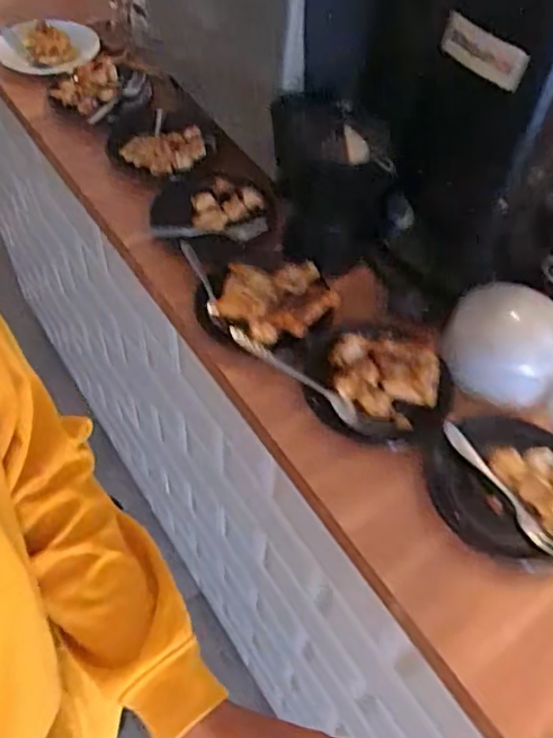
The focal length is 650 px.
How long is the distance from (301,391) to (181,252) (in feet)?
0.736

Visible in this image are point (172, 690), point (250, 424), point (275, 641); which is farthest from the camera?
point (275, 641)

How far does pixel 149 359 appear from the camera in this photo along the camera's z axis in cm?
94.6

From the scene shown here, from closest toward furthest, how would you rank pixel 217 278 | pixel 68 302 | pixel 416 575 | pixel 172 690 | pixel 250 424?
pixel 172 690 < pixel 416 575 < pixel 250 424 < pixel 217 278 < pixel 68 302

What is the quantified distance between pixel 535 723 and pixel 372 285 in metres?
0.440

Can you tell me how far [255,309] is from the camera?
66.9 cm

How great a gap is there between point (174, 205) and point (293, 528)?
0.397 m

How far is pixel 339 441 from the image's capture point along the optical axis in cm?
59.2

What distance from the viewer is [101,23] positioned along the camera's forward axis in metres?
1.030

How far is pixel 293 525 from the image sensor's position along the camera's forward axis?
26.42 inches

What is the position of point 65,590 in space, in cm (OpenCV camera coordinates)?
(-13.1, 13.8, 39.4)

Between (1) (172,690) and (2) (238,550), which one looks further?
(2) (238,550)

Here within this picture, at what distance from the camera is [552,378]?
60.7 cm

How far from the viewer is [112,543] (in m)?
0.410

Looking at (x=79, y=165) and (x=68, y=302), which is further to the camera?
(x=68, y=302)

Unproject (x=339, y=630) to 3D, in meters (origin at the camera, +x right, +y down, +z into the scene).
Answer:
(0.068, 0.282, 0.696)

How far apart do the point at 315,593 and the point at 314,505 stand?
191 mm

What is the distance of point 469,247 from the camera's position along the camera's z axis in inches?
34.39

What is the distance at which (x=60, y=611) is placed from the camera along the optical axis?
394 millimetres

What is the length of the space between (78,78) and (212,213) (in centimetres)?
35.0

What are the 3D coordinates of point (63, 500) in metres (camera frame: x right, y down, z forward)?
(-0.139, 0.086, 0.414)

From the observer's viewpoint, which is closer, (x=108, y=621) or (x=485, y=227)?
(x=108, y=621)

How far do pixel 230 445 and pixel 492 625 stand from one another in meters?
0.353
